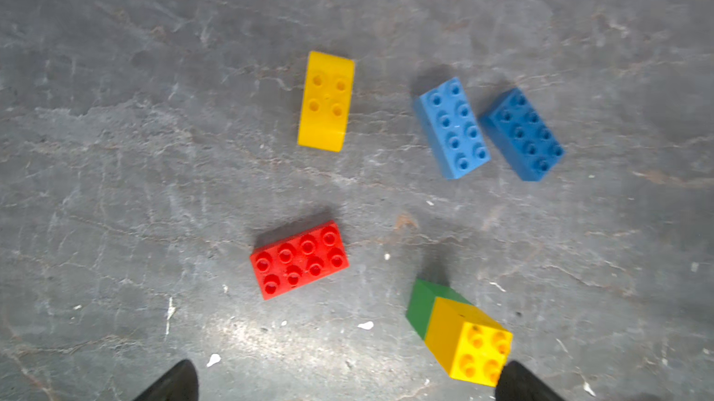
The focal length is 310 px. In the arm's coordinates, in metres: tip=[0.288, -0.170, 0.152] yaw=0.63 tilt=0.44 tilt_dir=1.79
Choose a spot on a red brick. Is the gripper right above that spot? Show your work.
Red brick: pixel (299, 259)
Going straight down, the gripper lands at: (316, 260)
Gap right in the image ~ -0.011 m
Gap up in the image ~ 0.000 m
Image right, in the arm's axes = (cos(yaw), sin(yaw)) = (cos(0.63), sin(0.63)) = (0.808, 0.589)
Image up, in the arm's axes = (-sin(yaw), cos(yaw)) = (-0.589, 0.808)
Move = gap right * image right + gap up * image up = -0.011 * (0.808, 0.589) + 0.000 * (-0.589, 0.808) = (-0.009, -0.006) m
Target = tip + move = (0.288, -0.170) + (-0.009, -0.006) = (0.279, -0.176) m
Distance to move = sqrt((-0.009)**2 + (-0.006)**2) = 0.011 m
Lined up (within 0.02 m)? 0.011 < 0.02, so yes
